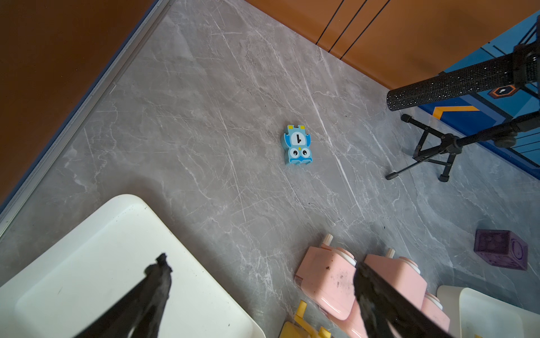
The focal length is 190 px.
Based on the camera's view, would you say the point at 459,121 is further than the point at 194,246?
Yes

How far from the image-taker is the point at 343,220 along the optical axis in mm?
359

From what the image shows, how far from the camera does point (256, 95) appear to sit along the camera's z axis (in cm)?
37.1

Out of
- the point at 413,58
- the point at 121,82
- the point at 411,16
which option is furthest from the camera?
the point at 413,58

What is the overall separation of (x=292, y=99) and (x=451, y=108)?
0.47 meters

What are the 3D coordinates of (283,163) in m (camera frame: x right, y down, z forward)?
(0.035, -0.004, 0.352)

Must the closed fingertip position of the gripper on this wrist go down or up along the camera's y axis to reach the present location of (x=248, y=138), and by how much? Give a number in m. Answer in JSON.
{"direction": "up", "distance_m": 0.097}

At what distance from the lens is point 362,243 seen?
35.9cm

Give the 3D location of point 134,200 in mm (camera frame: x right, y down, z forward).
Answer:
(-171, 42, 248)

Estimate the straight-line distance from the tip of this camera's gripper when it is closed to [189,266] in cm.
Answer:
22.2

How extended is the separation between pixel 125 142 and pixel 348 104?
0.44m

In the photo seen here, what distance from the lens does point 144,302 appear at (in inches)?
3.05

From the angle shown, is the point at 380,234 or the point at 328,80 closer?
the point at 380,234

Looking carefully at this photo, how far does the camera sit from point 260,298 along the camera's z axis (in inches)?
11.34

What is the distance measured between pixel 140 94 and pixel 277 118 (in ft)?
0.78

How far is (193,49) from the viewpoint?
1.170 feet

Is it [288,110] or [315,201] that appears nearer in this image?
[315,201]

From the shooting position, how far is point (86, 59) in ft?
1.01

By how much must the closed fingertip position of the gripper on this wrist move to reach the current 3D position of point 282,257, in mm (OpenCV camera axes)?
(29, 91, 216)

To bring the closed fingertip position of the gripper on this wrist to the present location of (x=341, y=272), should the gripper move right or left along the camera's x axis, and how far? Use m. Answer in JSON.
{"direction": "right", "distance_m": 0.102}

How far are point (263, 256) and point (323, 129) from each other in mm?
259

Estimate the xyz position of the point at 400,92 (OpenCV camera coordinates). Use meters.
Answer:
(0.253, -0.128, 0.351)

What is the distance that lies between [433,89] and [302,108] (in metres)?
0.22

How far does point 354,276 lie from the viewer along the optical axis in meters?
0.10

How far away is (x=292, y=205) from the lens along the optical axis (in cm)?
33.8

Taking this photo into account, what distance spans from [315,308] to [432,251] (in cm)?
29.3

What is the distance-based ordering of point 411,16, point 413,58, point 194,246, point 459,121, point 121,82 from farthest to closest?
point 459,121 → point 413,58 → point 411,16 → point 121,82 → point 194,246
